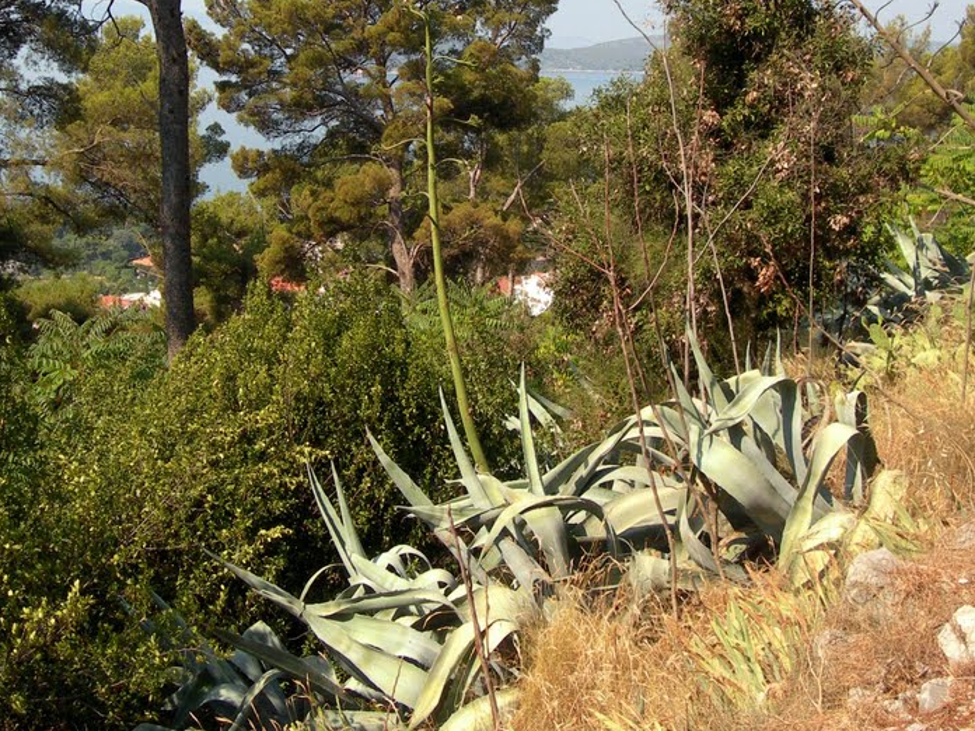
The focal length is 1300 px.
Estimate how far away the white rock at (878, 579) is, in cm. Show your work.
Endpoints: (880, 547), (879, 611)
Physical size ≈ 14.9 cm
Size in pixels = √((880 - 879)² + (611 - 547)²) = 64 px
Depth = focal length × physical size / size in pixels = 1300 × 14.9 / 64 = 302.7 cm
